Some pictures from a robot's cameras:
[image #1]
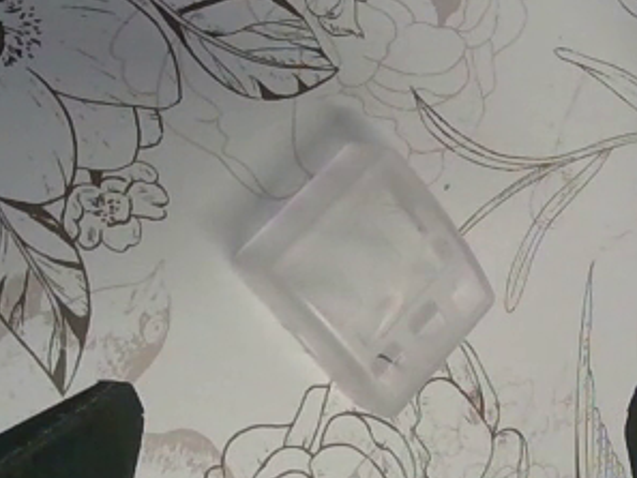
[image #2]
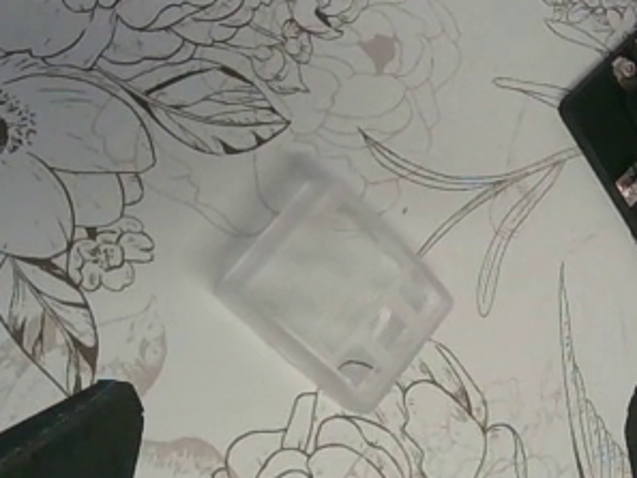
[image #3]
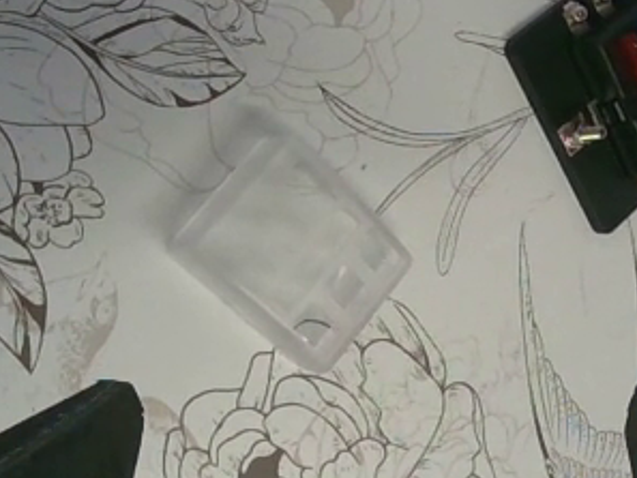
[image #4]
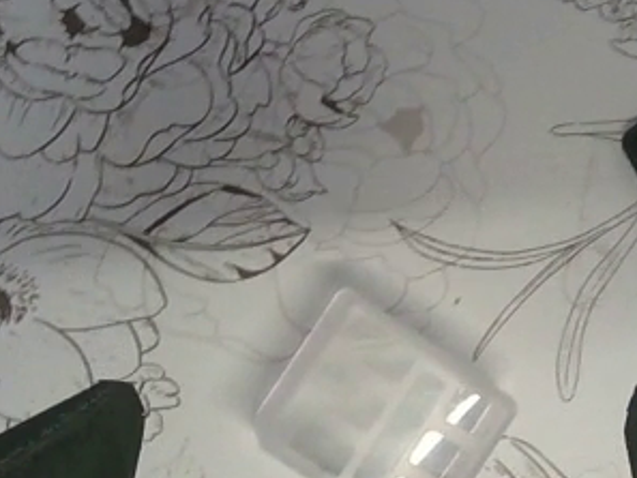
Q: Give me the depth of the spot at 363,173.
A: Somewhere near 242 mm.
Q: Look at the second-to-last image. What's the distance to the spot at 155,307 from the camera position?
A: Around 255 mm.
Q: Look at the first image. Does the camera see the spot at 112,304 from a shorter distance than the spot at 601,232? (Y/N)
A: Y
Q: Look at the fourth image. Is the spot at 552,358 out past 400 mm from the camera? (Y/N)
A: N
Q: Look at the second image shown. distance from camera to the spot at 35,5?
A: Roughly 242 mm.
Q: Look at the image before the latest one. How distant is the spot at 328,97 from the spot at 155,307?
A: About 86 mm.
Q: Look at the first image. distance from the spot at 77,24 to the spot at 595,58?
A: Somewhere around 162 mm.
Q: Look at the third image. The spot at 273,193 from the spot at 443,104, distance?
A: My estimate is 70 mm.
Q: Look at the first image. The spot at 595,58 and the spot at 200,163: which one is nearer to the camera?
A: the spot at 200,163
